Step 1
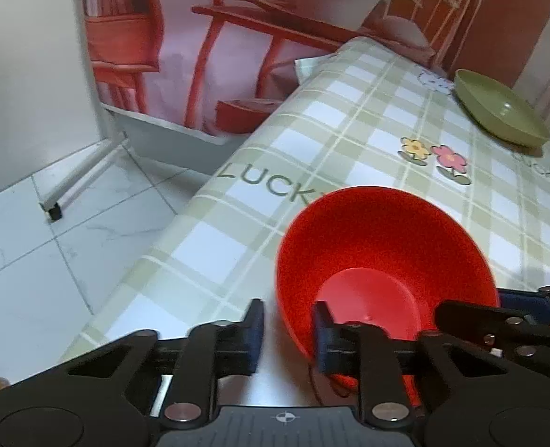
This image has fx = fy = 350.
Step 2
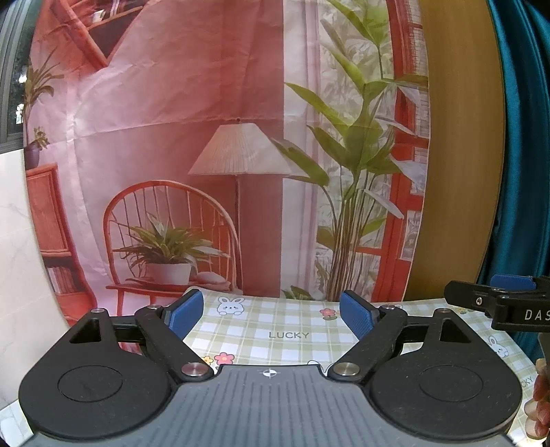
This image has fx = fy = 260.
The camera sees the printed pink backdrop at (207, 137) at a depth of 570 millimetres.
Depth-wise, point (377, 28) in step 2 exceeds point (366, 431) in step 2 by 421 millimetres.
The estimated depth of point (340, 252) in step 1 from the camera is 195 millimetres.
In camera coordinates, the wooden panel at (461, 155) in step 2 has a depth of 583 millimetres.
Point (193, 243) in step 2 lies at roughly 700 millimetres from the camera.
